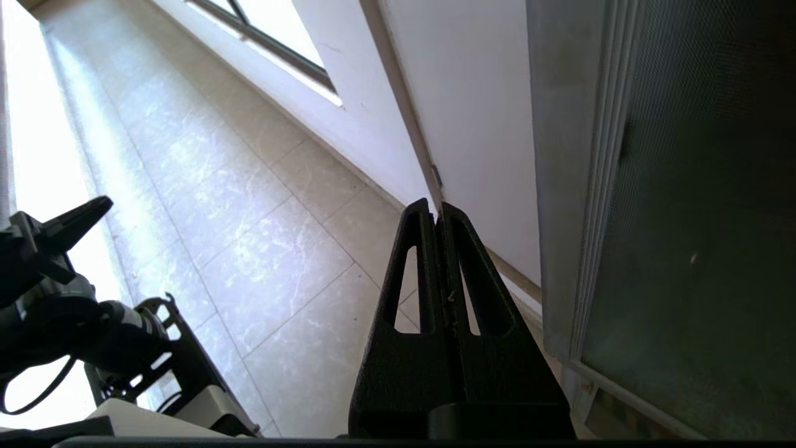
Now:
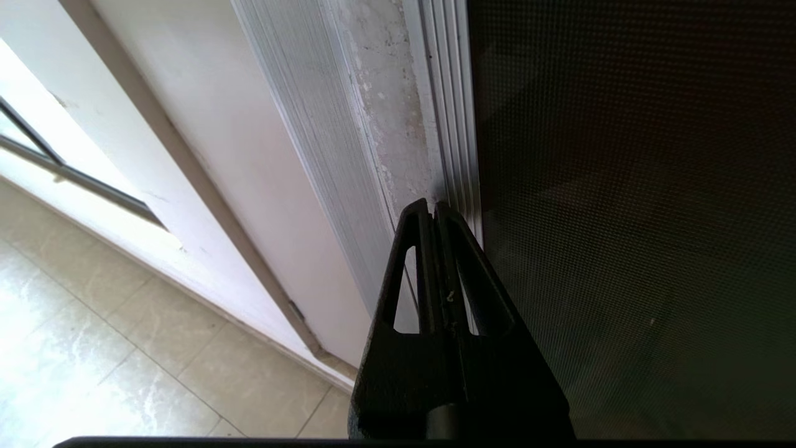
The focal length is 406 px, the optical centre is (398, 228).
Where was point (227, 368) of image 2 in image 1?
[363, 223]
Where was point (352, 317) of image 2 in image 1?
[492, 182]
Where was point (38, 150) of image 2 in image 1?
[231, 11]
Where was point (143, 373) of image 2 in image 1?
[297, 215]
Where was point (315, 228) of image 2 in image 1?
[482, 78]
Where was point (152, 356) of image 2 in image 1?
[304, 203]
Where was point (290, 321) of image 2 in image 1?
[428, 184]
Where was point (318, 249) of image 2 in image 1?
[478, 103]
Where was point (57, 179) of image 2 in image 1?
[242, 39]
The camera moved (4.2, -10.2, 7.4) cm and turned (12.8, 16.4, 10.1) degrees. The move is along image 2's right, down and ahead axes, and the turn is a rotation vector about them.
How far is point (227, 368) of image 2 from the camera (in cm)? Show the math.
Same point in image 1: (363, 223)
Lens distortion: small
Corrected for the turn = (363, 223) rotated by (-12.8, -16.4, -10.1) degrees = (245, 336)
Parallax in y = 336 - 368 = -32 px
Pixels from centre = 336 - 228 = 108 px
Depth = (focal length · move down - pixels from centre · move ahead) / parallax = (406 · (-10.2) - 108 · 7.4) / (-32) = (-4141.2 - 799.2) / (-32) = -4940.4 / (-32) = 154.4 cm
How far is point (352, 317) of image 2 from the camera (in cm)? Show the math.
Same point in image 1: (492, 182)
Lens distortion: small
Corrected for the turn = (492, 182) rotated by (-12.8, -16.4, -10.1) degrees = (373, 268)
Parallax in y = 268 - 317 = -49 px
Pixels from centre = 268 - 228 = 40 px
Depth = (focal length · move down - pixels from centre · move ahead) / parallax = (406 · (-10.2) - 40 · 7.4) / (-49) = (-4141.2 - 296) / (-49) = -4437.2 / (-49) = 90.6 cm
